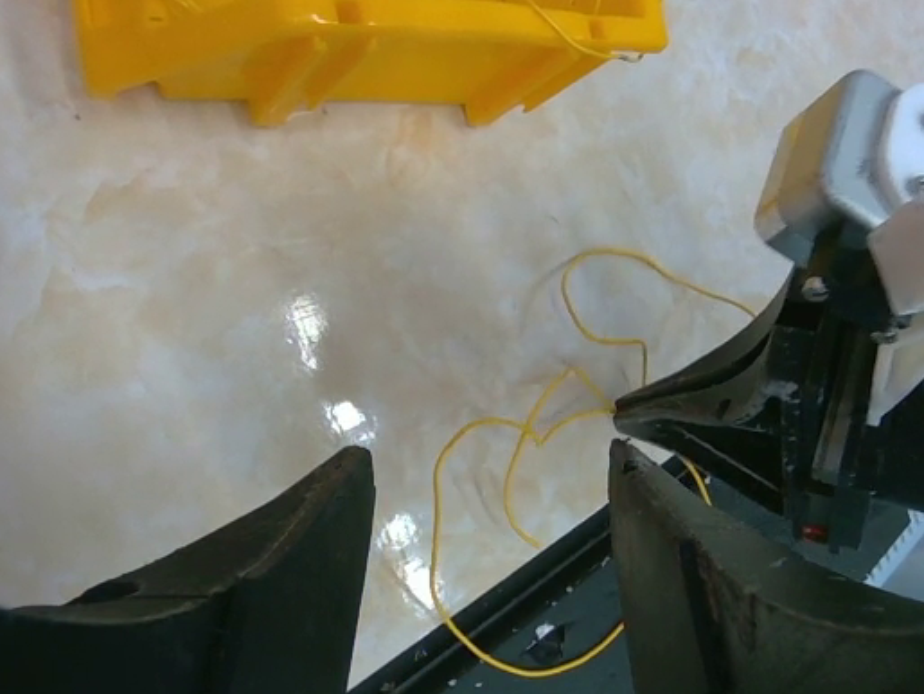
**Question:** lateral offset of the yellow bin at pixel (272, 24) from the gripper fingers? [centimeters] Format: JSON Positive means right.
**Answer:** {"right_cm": -5.4}

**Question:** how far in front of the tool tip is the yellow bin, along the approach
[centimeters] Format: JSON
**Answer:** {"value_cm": 9.3}

